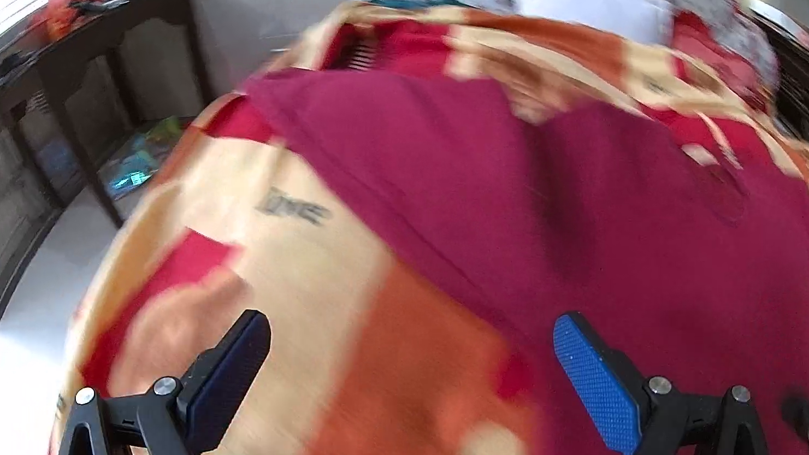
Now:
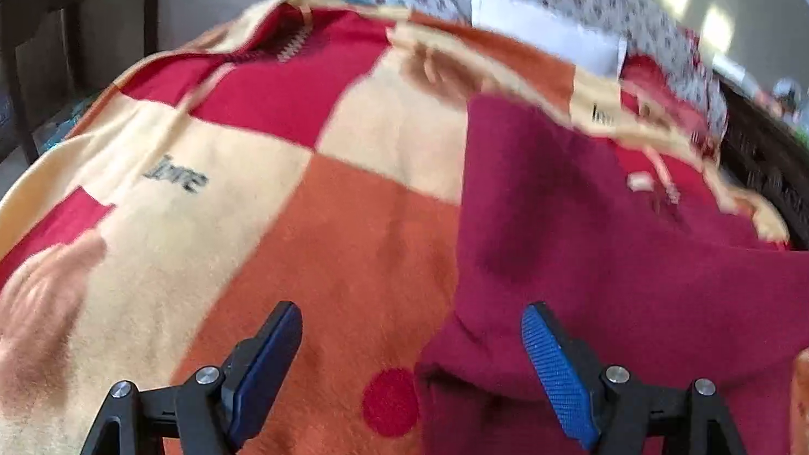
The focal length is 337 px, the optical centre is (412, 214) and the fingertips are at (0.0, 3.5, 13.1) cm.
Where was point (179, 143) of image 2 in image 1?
[285, 177]
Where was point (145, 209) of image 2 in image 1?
[272, 244]
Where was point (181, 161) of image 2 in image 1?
[295, 195]
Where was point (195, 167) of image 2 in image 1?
[311, 199]
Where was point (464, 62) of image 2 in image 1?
[527, 59]
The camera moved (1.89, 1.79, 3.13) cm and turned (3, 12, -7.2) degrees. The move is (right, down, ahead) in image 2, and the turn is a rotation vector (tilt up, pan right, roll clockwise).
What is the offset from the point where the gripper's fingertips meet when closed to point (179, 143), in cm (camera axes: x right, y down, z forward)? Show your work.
Match in image 1: (285, 177)
Lens distortion: too large to triangulate
Depth by eye ≈ 18.9 cm
Right of the camera ≈ -16.1 cm
Down from the camera ≈ -4.9 cm
From the fingertips = (right, down, depth) - fingertips = (-16.1, -4.9, 18.9) - (0.0, 3.5, 13.1) = (-16.1, -8.4, 5.8) cm
Would the fingertips close on that exact spot? no
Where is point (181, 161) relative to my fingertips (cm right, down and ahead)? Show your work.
Match in image 1: (295, 195)
Lens distortion: too large to triangulate
Depth by eye ≈ 17.6 cm
Right of the camera ≈ -14.8 cm
Down from the camera ≈ -3.4 cm
From the fingertips = (right, down, depth) - fingertips = (-14.8, -3.4, 17.6) - (0.0, 3.5, 13.1) = (-14.8, -6.9, 4.5) cm
Would the fingertips close on that exact spot? no
